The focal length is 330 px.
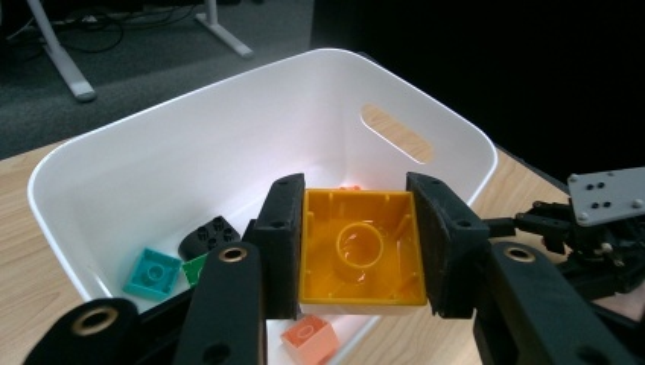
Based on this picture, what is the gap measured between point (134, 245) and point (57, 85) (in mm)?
1497

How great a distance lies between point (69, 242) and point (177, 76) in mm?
1547

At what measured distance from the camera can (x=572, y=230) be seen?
0.298 meters

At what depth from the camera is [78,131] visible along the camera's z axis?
3.958 ft

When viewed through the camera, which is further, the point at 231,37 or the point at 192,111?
the point at 231,37

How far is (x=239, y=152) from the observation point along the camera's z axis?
296 millimetres

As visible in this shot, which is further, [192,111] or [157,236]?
[157,236]

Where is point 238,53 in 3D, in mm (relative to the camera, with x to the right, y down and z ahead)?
(-447, -680, 1734)

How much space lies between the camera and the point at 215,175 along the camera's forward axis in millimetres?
289

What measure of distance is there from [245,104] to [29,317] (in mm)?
233

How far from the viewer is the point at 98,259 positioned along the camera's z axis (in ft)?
0.717

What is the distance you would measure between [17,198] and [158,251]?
157 millimetres

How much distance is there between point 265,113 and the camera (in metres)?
0.291

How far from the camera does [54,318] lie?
0.253 m

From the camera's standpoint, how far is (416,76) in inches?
45.20

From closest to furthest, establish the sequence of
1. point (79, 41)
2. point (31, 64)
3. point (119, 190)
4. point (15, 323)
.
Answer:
point (119, 190) < point (15, 323) < point (31, 64) < point (79, 41)

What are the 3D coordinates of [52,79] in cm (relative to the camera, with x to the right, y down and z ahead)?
(-112.1, -42.8, 135.8)
